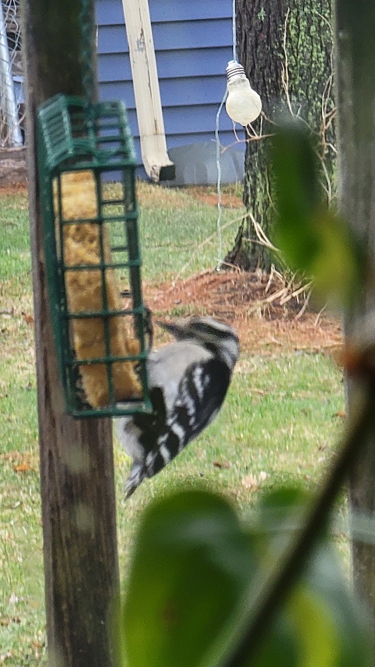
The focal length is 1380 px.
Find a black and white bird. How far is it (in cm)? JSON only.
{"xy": [180, 394], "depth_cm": 107.4}
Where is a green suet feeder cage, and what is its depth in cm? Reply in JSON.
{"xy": [93, 254], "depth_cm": 86.5}
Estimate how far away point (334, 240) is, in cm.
50.4
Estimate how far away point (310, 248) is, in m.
0.506
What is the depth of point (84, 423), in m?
0.861
